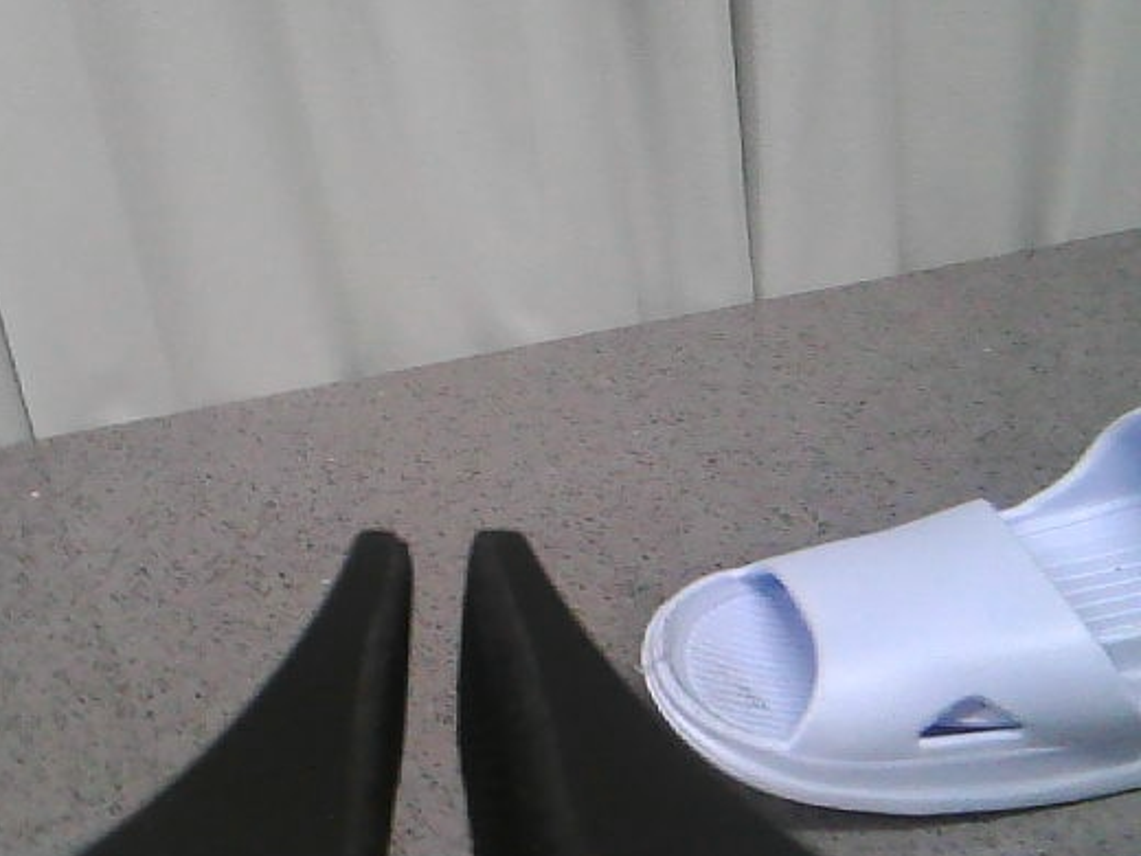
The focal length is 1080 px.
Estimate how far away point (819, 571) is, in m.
0.361
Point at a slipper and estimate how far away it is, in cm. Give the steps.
Pixel: (938, 663)
Opposite edges: (887, 532), (995, 809)
Apparent size = sqrt((995 - 887)^2 + (809 - 532)^2) = 297 px
Real size ≈ 8.8 cm
Depth = focal length * real size / apparent size = 1080 * 8.8 / 297 = 32.0 cm
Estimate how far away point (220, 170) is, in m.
0.577
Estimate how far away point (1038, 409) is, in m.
0.520
